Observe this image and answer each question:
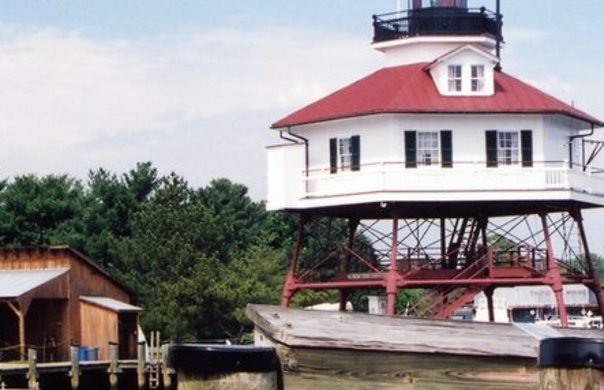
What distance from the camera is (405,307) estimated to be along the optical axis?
73.6 m

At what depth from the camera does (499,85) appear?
5172cm

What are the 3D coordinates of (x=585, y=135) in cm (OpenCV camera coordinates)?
(911, -190, 5156)

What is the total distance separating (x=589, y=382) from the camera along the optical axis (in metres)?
3.98

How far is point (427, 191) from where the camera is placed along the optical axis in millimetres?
47834

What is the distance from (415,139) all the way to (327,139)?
306 centimetres

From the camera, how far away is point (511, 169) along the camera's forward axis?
49.2 metres

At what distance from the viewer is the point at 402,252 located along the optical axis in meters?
48.7

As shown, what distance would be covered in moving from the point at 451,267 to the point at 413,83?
6.18 metres

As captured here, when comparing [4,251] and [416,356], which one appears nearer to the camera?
[416,356]

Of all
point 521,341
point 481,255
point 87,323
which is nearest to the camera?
point 521,341

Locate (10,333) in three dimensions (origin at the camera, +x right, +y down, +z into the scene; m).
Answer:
(-10.90, 5.17, 59.65)

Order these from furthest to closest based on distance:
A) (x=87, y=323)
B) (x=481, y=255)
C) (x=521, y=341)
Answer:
(x=87, y=323) → (x=481, y=255) → (x=521, y=341)

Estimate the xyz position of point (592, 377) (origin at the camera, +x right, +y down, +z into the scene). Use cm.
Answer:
(73, 45, 398)

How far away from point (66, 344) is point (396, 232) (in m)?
15.6

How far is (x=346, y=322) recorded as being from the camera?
5.40 m

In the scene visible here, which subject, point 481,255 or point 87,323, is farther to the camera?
point 87,323

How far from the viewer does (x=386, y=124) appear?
49.0 meters

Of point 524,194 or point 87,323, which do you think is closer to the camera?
point 524,194

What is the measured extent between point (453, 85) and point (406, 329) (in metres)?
45.8

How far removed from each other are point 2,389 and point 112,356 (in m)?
5.85

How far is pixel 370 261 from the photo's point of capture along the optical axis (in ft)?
172

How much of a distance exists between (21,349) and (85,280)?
446cm
